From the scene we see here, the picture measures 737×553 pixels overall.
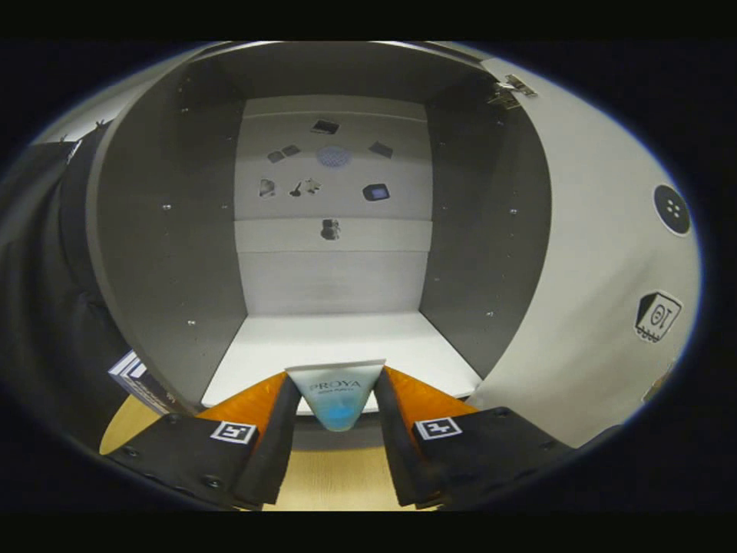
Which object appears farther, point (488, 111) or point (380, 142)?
point (380, 142)

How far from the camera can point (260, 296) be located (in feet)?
1.742

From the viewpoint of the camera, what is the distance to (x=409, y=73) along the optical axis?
1.055 feet

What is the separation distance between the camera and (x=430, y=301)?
0.572m

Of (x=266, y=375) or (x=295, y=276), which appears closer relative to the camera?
(x=266, y=375)

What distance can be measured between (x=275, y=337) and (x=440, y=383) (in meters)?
0.321

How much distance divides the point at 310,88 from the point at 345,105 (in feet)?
0.287

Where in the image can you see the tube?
[336, 394]

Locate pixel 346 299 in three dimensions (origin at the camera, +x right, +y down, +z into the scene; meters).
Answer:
(-0.051, 0.053, 0.582)

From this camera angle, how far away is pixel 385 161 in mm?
500

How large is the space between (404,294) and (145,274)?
0.537 meters

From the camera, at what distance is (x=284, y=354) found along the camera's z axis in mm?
412

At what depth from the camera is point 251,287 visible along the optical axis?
0.517 meters

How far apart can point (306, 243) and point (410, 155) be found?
30.6 cm

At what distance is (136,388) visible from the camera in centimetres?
30.8

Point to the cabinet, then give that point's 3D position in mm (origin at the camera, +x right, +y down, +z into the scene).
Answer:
(336,346), at (-57, 129, 460)

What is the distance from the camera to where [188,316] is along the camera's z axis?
264 mm

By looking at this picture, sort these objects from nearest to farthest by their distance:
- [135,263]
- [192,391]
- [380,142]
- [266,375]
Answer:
[135,263]
[192,391]
[266,375]
[380,142]

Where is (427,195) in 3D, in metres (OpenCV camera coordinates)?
(0.140, -0.180, 0.540)
